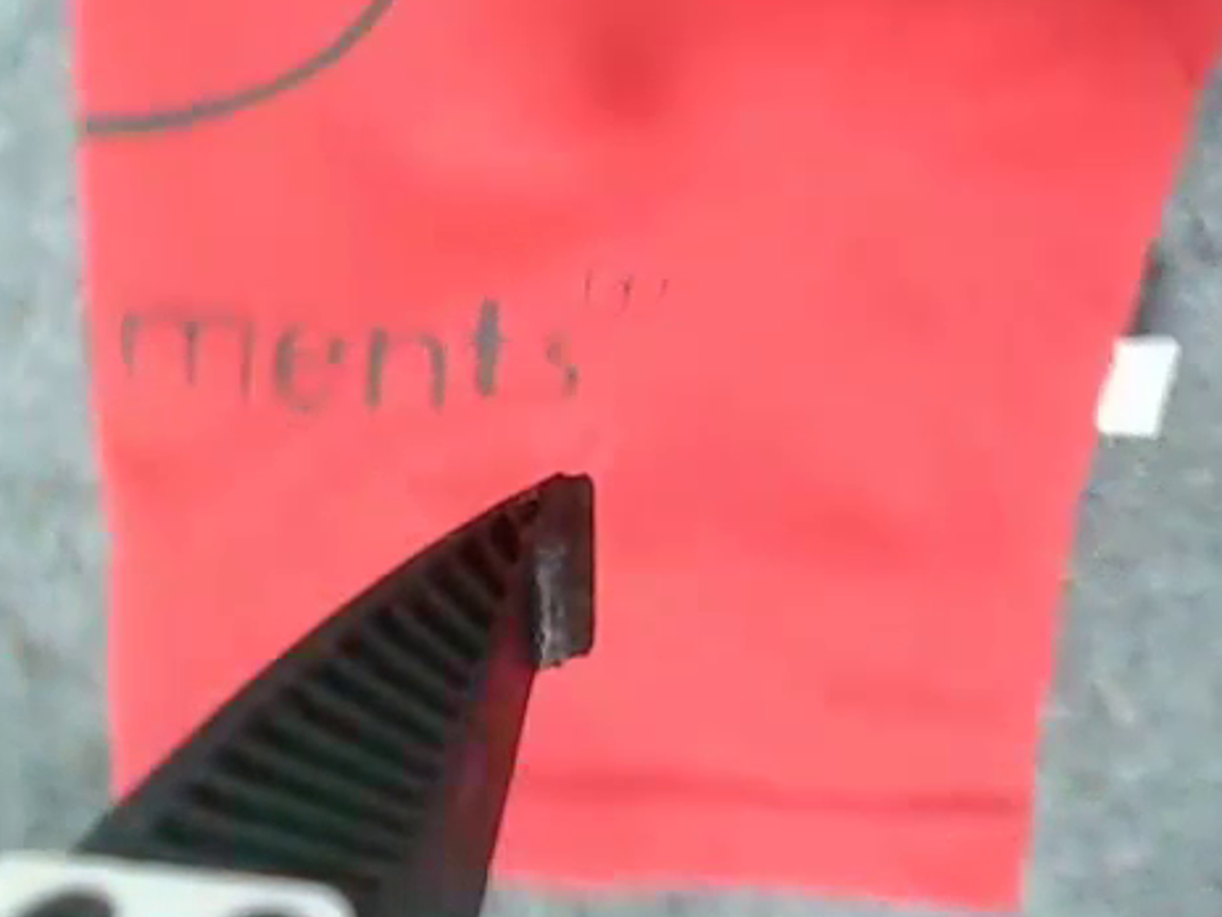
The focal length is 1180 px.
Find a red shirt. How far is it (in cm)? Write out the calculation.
Position in the image: (683, 111)
Edges: (88, 259), (1121, 331)
Apparent size = √((1121 − 88)² + (331 − 259)²) = 1036 px
Physical size ≈ 16.2 cm
Distance from the camera = focal length × physical size / apparent size = 1180 × 16.2 / 1036 = 18.5 cm
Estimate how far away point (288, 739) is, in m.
0.090
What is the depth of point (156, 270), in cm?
18.9
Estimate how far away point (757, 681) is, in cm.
21.2
